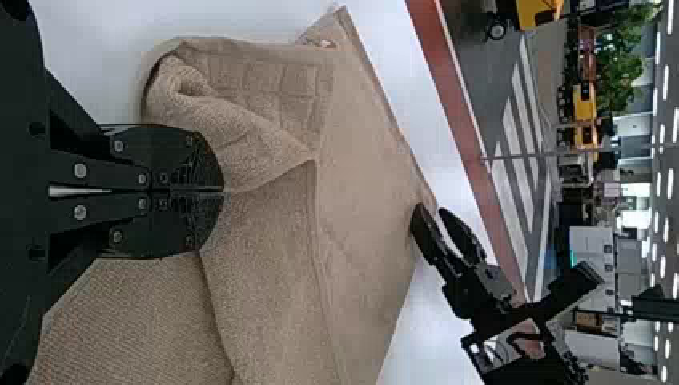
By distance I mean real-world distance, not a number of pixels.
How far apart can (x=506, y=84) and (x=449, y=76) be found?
2.13 meters

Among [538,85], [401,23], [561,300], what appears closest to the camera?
[561,300]

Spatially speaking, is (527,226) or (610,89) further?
(610,89)

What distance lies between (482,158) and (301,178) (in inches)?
146.01

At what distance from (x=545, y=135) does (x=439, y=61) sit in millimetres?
5136

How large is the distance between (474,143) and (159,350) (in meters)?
3.63

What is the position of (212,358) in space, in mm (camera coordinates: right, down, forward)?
(-89, 117, 241)

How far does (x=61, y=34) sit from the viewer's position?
0.614ft

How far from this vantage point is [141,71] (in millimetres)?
219

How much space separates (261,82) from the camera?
0.28 metres

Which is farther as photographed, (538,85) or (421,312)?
(538,85)

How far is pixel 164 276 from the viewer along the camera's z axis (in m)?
0.22

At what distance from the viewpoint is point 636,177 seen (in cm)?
763.4

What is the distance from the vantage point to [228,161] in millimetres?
228

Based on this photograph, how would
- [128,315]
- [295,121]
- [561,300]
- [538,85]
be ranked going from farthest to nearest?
1. [538,85]
2. [561,300]
3. [295,121]
4. [128,315]

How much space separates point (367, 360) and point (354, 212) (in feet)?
0.56

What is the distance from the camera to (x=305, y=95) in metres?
0.30

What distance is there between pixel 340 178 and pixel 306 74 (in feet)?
0.36

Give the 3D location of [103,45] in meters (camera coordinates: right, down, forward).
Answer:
(-0.139, -0.085, 0.202)

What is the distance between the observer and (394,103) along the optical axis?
0.47 meters

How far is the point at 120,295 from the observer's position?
0.20 metres

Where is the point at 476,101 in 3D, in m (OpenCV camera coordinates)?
(1.432, -0.933, 3.617)

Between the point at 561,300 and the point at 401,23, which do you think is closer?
the point at 561,300
